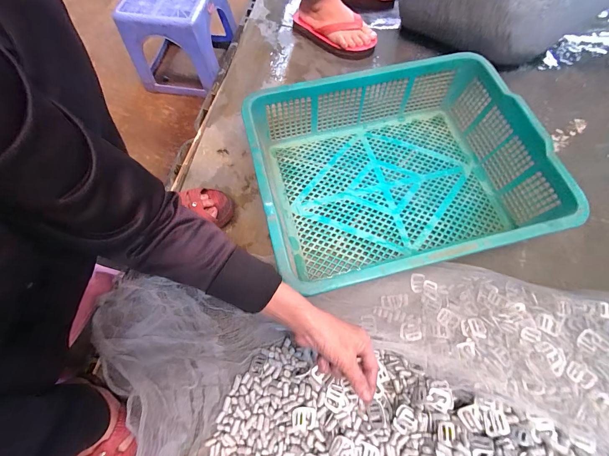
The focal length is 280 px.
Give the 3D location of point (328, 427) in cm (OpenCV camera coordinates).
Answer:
(3.3, 27.5, 38.9)

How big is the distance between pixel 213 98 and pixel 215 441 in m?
0.686

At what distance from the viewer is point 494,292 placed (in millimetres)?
477

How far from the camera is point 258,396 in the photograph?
1.362 feet

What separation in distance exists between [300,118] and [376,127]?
17.7 cm

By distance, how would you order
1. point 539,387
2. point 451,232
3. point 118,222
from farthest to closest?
point 451,232 > point 539,387 > point 118,222

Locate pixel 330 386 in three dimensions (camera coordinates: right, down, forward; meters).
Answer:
(0.038, 0.235, 0.417)

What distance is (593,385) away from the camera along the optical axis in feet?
1.259

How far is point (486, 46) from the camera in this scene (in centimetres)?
68.9

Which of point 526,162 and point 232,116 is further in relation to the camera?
point 232,116

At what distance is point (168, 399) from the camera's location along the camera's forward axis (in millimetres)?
380

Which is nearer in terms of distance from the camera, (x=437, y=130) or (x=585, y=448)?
(x=585, y=448)

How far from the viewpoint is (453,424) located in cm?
36.3

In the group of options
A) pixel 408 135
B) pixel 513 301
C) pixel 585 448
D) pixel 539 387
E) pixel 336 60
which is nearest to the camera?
pixel 585 448

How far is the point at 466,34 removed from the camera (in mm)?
697

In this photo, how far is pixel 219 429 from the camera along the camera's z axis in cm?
41.3

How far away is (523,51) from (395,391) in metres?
0.813

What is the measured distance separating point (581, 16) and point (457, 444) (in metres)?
0.946

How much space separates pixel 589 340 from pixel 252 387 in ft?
1.695

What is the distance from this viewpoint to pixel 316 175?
0.575 m

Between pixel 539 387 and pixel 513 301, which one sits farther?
pixel 513 301

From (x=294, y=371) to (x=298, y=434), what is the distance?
7.8 centimetres

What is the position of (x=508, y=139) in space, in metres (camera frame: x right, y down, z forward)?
(0.383, -0.167, 0.530)
